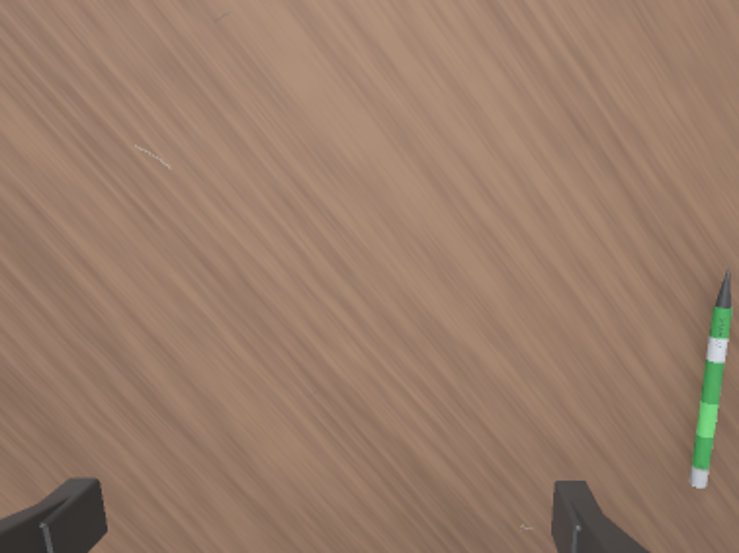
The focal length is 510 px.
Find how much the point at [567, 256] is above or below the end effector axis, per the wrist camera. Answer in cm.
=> 3.3 cm up
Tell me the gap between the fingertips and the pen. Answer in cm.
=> 18.3 cm
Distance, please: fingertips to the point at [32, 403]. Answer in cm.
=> 20.5 cm
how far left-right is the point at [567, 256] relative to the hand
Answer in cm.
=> 7.7 cm right
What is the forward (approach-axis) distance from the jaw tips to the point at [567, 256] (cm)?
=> 12.4 cm
